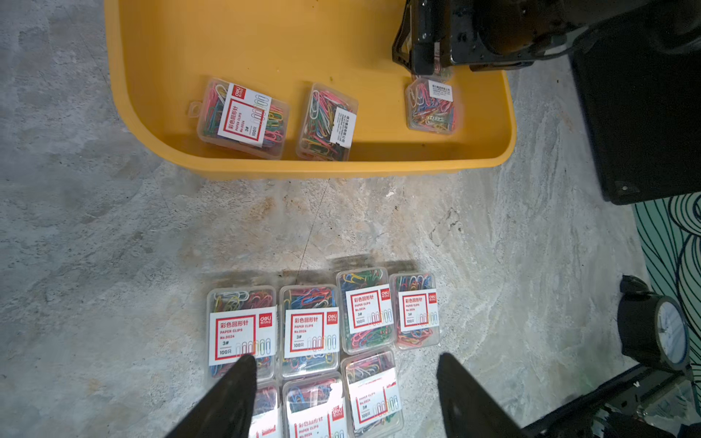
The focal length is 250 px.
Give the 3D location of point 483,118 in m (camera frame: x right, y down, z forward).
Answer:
(0.167, -0.120, 0.298)

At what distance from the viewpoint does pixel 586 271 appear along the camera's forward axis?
1.273 ft

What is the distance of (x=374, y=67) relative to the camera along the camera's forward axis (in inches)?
11.76

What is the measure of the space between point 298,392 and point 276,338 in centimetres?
4.5

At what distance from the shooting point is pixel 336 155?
0.795 ft

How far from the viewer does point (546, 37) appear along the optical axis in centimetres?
15.8

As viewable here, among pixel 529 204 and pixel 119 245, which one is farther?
pixel 529 204

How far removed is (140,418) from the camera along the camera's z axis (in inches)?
7.16

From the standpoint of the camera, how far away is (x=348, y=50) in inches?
11.39

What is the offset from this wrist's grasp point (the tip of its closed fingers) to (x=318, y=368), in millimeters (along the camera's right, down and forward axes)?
(-23, 65, 115)

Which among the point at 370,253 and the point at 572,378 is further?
the point at 572,378

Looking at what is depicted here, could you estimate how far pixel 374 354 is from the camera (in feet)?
0.760

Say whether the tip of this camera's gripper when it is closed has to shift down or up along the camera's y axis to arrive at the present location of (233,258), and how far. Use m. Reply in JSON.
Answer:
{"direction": "up", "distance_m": 0.021}

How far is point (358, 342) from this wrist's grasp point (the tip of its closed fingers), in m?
0.139

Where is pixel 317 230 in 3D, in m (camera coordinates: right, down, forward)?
(-0.029, 0.006, 0.249)

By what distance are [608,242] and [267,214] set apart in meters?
0.557

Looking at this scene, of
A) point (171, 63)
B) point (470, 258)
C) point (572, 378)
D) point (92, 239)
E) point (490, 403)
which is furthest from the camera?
point (572, 378)

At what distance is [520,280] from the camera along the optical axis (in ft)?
1.106

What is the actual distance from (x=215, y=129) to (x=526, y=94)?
0.461 metres

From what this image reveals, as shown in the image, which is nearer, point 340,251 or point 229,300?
point 229,300

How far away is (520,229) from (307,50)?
355 millimetres

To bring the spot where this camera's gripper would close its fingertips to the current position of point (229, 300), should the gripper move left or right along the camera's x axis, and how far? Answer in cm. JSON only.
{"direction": "left", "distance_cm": 9.1}

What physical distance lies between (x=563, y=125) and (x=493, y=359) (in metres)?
0.386

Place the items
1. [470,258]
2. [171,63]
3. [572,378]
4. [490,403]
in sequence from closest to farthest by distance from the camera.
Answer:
[490,403] < [171,63] < [470,258] < [572,378]

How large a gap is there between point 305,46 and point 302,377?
12.27 inches

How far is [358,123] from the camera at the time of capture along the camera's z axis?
0.280 meters

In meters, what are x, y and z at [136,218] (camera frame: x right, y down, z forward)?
(-0.168, -0.004, 0.197)
